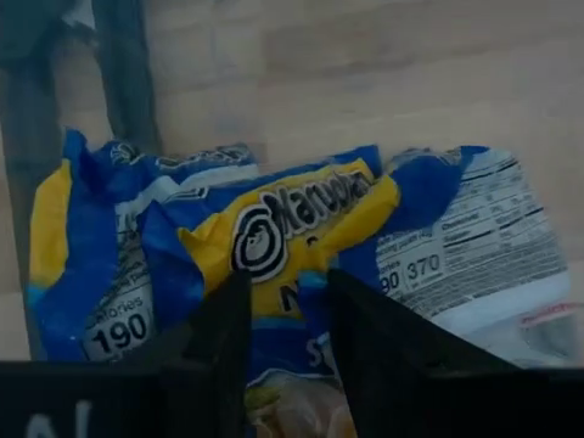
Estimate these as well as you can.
what depth is the point at x=290, y=67 at
No need to be exact. -> The z-distance from the camera to the point at x=290, y=67 is 20 centimetres.
So how far away from us is the point at x=194, y=301 in this picture? No need to be exact. -> The distance between the camera and the point at x=194, y=301 comes out to 11 centimetres.
What's the distance from my viewpoint to the point at x=370, y=398? No need to be exact. -> Judging by eye, the point at x=370, y=398 is 8 centimetres from the camera.
